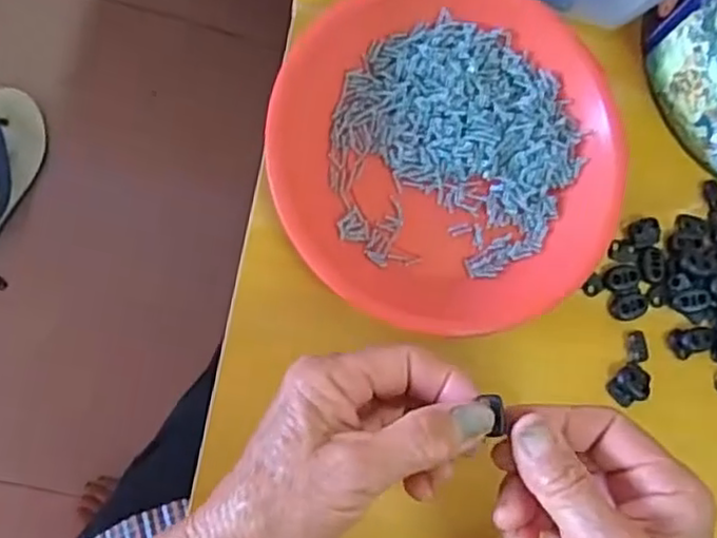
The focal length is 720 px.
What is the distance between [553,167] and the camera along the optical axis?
0.42 m

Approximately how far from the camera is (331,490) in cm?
26.7

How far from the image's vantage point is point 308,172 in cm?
39.4

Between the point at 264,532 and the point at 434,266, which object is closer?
the point at 264,532

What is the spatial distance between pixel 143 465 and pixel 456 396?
290 mm

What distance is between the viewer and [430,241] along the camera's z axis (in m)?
0.41

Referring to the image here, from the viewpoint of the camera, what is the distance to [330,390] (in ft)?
0.95

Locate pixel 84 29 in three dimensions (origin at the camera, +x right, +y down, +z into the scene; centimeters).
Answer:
(-33.0, -28.6, 89.5)

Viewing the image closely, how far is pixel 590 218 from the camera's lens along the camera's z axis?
409 mm

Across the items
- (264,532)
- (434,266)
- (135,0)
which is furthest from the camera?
(135,0)

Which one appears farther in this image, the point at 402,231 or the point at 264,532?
the point at 402,231

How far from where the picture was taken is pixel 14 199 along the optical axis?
2.715 ft

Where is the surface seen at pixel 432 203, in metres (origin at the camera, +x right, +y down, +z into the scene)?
(0.042, -0.036, 0.411)

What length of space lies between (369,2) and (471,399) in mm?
220

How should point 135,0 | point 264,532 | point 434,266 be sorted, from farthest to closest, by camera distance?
point 135,0 → point 434,266 → point 264,532

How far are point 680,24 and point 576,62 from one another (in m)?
0.06

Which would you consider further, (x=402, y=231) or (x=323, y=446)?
(x=402, y=231)

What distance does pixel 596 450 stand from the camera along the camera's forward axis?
0.30 m

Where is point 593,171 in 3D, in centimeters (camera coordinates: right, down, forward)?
(13.2, -5.4, 41.4)

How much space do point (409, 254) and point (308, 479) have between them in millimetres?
169

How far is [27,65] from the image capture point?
88.7 cm

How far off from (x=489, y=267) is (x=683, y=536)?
0.18m

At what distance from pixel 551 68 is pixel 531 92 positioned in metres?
0.02
